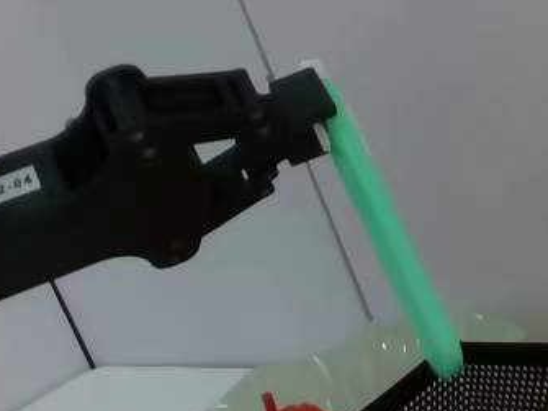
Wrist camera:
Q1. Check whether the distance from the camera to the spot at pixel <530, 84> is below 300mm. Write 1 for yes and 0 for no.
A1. 0

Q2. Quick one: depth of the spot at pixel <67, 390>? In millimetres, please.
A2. 934

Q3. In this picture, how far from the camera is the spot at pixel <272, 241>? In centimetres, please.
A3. 68.9

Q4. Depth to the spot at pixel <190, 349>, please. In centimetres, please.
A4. 83.5

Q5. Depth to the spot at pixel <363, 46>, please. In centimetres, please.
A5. 54.8

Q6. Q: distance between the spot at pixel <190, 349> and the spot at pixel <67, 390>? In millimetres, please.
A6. 161

